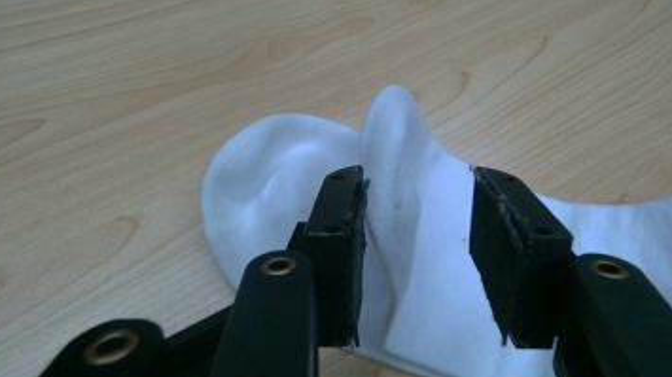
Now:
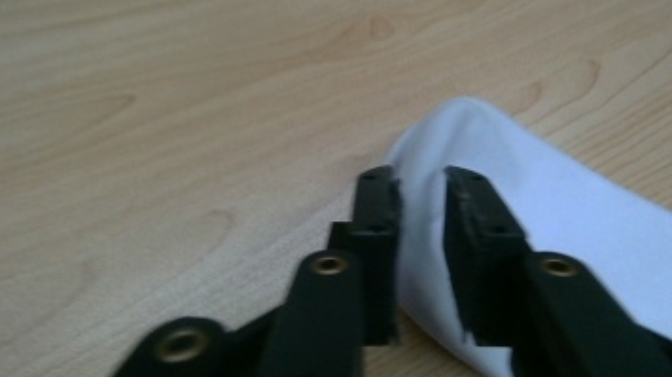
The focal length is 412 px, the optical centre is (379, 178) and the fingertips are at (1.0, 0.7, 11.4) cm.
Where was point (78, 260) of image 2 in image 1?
out of view
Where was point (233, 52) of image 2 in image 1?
[140, 76]
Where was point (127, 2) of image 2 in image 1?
[37, 34]
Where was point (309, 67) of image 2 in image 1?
[211, 87]
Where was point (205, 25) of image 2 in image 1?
[113, 53]
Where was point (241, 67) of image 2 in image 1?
[147, 89]
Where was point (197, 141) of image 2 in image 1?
[105, 157]
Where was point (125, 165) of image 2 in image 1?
[35, 182]
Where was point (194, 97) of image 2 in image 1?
[101, 118]
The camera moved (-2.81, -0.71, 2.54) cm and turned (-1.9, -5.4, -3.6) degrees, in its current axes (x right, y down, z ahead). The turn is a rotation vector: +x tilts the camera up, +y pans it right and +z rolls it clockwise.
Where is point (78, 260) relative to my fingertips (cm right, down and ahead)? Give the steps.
Same point in image 1: out of view, so can't triangulate
Depth ≈ 12.5 cm
Right of the camera = (x − centre x) × depth / focal length = (78 − 379) × 12.5 / 412 = -9.1 cm
Down from the camera = (y − centre y) × depth / focal length = (260 − 178) × 12.5 / 412 = 2.5 cm
Offset = (right, down, depth) − fingertips = (-9.1, 2.5, 12.5) − (1.0, 0.7, 11.4) = (-10.1, 1.8, 1.1) cm
Is that point where the fingertips would close? no
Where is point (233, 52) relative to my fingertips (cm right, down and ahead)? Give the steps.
Same point in image 1: (140, 76)
Lens distortion: small
With the camera's turn undone = (140, 76) rotated by (1.9, 5.4, 3.6) degrees = (194, 53)
Shift in x = 194 − 233 = -39 px
Pixels from centre = 194 − 379 = -185 px
Depth = (focal length × move right − pixels from centre × move ahead) / shift = (412 × (-2.81) − (-185) × 2.54) / (-39) = (-1157.72 − (-469.9)) / (-39) = -687.82 / (-39) = 17.6 cm
Right of the camera = (x − centre x) × depth / focal length = (233 − 379) × 17.6 / 412 = -6.2 cm
Down from the camera = (y − centre y) × depth / focal length = (52 − 178) × 17.6 / 412 = -5.4 cm
Offset = (right, down, depth) − fingertips = (-6.2, -5.4, 17.6) − (1.0, 0.7, 11.4) = (-7.2, -6.1, 6.2) cm
Is that point where the fingertips would close? no
